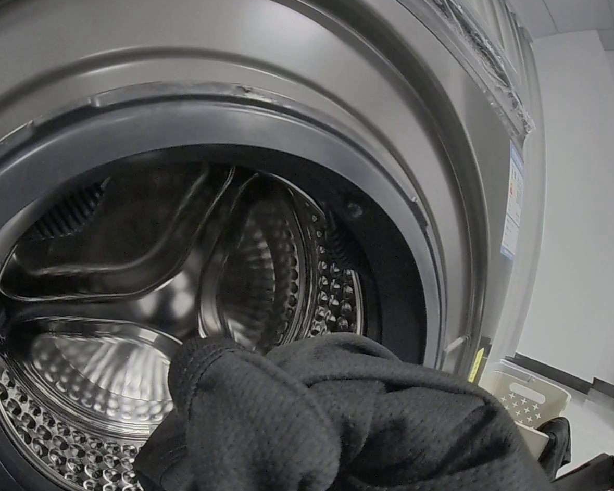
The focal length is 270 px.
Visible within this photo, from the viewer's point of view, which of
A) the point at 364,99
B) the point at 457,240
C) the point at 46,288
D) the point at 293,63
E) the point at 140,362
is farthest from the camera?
the point at 140,362

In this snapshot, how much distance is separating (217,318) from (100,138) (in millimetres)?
337

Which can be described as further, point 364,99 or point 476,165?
point 476,165

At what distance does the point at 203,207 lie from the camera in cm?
37.5

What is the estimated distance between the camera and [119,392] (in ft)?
0.978

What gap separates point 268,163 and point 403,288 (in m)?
0.124

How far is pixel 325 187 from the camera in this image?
0.129 metres

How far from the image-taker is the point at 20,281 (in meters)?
0.235

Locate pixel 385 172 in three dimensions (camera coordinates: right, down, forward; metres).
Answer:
(0.043, -0.040, 0.147)

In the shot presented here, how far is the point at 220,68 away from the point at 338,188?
0.072 m

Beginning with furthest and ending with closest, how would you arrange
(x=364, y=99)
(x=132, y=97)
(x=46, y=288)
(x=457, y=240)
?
(x=46, y=288) > (x=457, y=240) > (x=364, y=99) > (x=132, y=97)

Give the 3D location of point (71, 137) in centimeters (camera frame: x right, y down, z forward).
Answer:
(-7.3, -3.9, 6.5)

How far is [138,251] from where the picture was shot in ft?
1.055

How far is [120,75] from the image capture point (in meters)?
0.074

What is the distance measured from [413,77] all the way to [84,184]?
177 mm

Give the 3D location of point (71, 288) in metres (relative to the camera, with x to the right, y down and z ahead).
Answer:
(-0.310, 0.047, 0.273)

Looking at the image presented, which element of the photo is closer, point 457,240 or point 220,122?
point 220,122

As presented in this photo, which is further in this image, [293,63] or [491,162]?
[491,162]

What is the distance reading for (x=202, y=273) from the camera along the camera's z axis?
1.183 ft

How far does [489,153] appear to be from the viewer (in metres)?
0.217

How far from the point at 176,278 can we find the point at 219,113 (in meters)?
0.303

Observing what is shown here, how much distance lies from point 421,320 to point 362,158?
4.60 inches

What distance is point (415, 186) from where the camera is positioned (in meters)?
0.165
